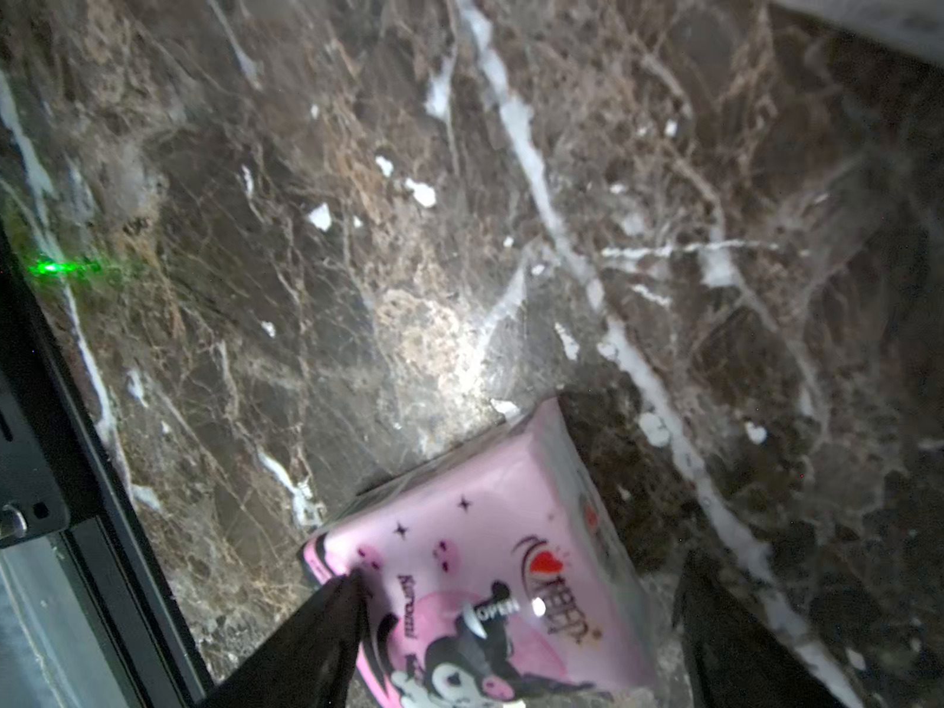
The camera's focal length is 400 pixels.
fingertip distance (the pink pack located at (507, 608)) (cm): 1.6
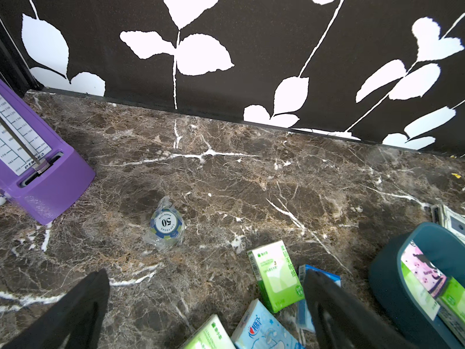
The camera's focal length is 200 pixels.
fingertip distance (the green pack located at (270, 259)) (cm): 20.7
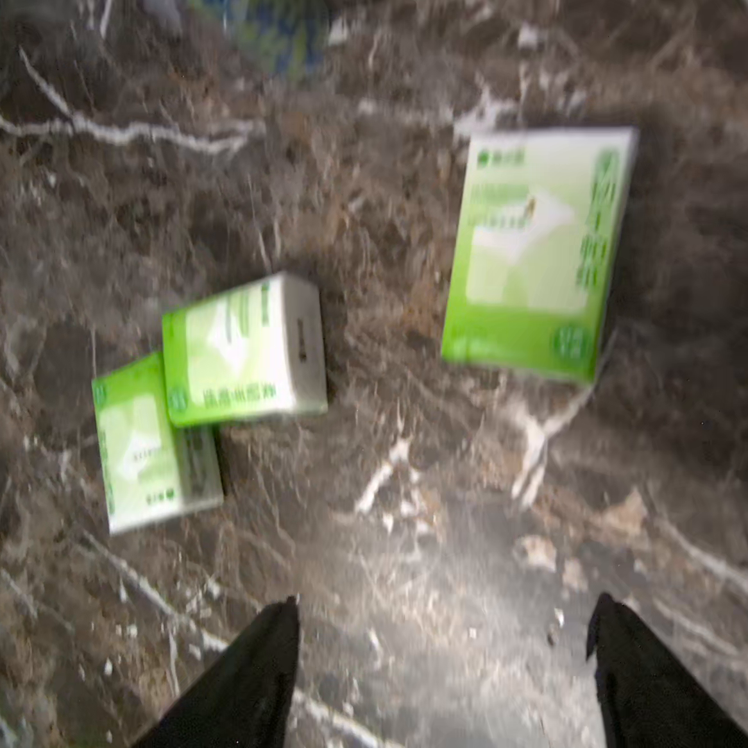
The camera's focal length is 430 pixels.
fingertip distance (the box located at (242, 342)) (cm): 13.4
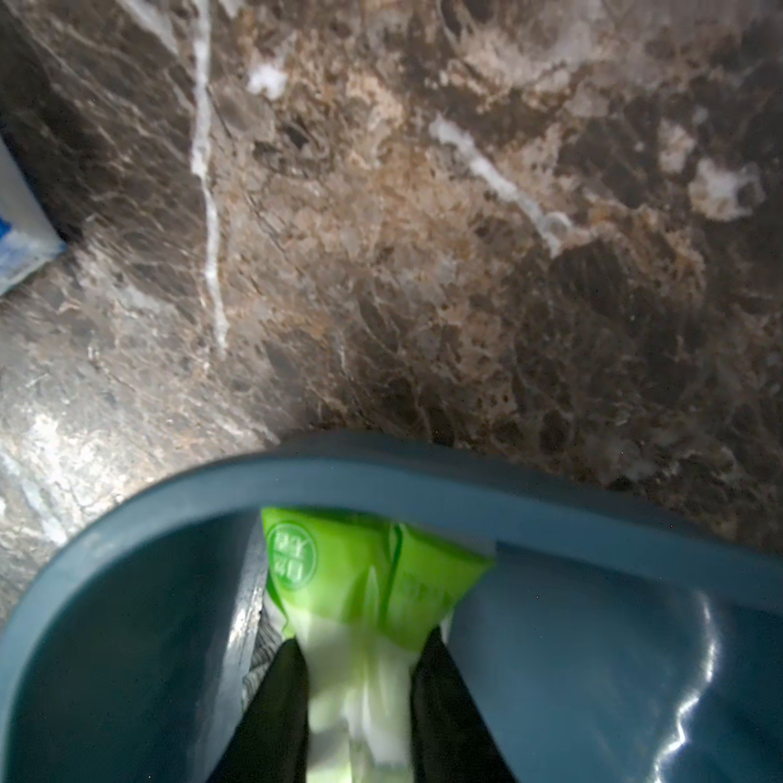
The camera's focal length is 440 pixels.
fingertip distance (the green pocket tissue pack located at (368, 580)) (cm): 2.6
